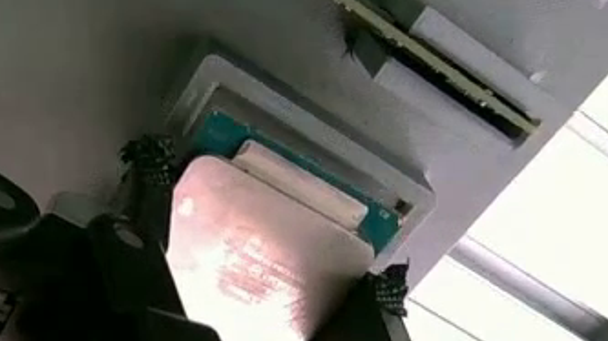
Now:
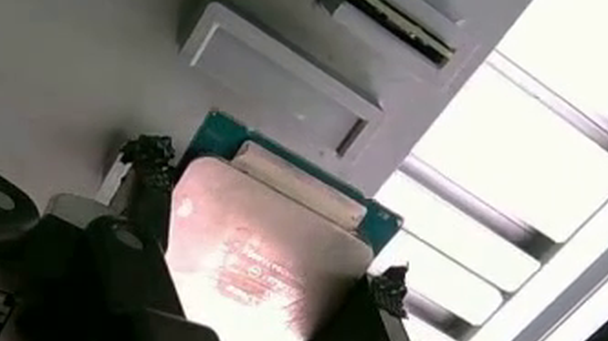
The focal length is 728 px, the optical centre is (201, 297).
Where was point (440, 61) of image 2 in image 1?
[518, 136]
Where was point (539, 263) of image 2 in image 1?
out of view
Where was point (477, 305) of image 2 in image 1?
out of view
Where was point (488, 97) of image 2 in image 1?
[562, 166]
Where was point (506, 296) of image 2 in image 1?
out of view
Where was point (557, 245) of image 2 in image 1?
out of view
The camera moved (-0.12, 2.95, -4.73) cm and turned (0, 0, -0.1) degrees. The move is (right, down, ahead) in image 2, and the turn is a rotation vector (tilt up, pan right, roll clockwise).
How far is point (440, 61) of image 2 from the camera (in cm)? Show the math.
Match in image 1: (518, 136)
Lens distortion: small
Corrected for the turn = (518, 136) rotated by (0, 0, 0.1) degrees = (518, 137)
Disparity in x = 518 − 440 = 78 px
Pixels from centre = 518 − 201 = 317 px
Depth = (focal length × move right − pixels from centre × move ahead) ÷ disparity = (728 × (-0.12) − 317 × (-4.73)) ÷ 78 = (-87.36 − (-1499.41)) ÷ 78 = 1412.05 ÷ 78 = 18.1 cm
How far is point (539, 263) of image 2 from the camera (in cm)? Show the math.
Match in image 1: out of view, so can't triangulate
Estimated depth ≈ 24.7 cm
